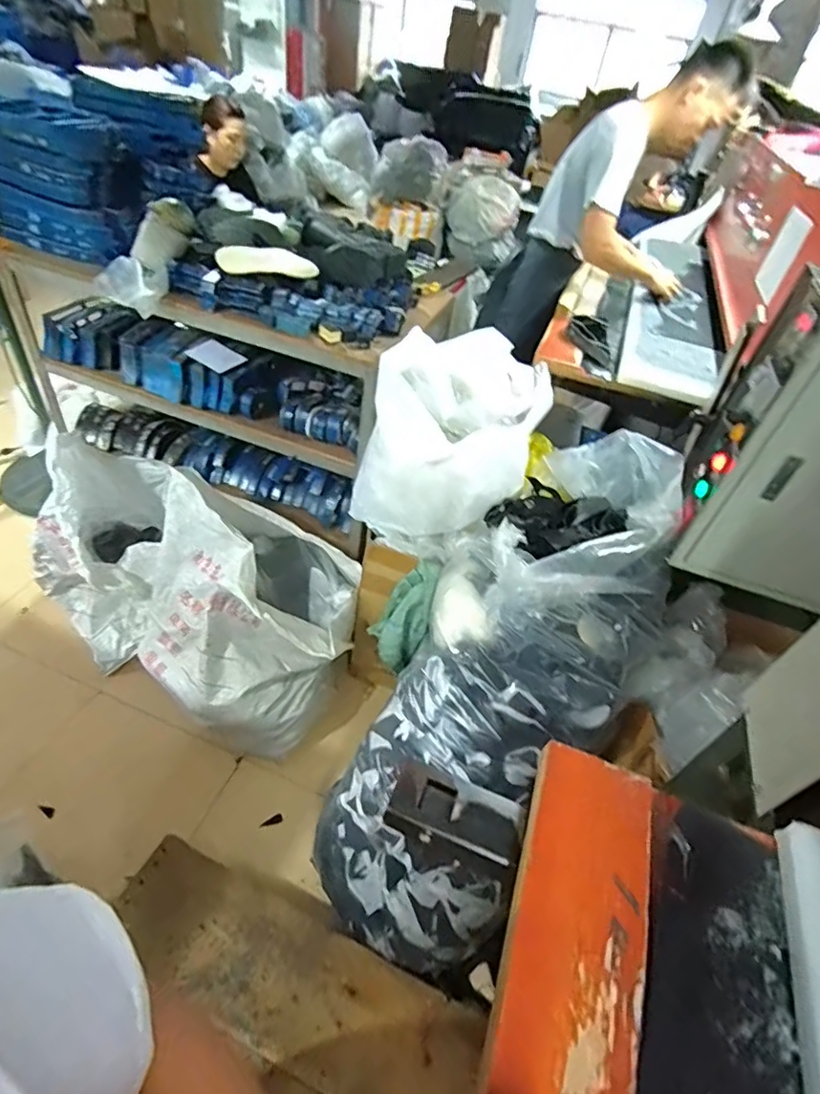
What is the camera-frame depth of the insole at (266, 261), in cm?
132.9
